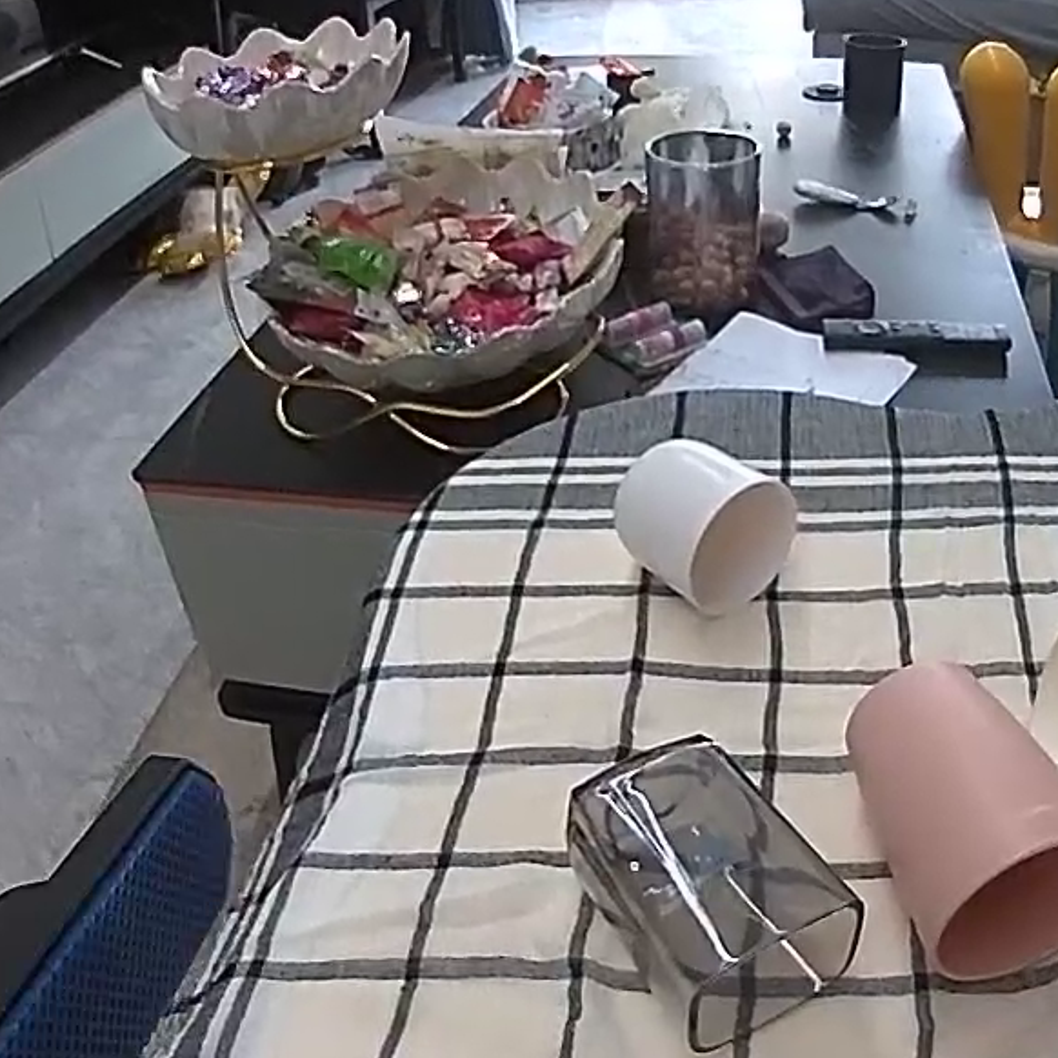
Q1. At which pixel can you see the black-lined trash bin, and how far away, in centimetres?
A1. I don't see a black-lined trash bin.

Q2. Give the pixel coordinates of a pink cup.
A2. (982, 844)

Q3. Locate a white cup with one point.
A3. (706, 520)

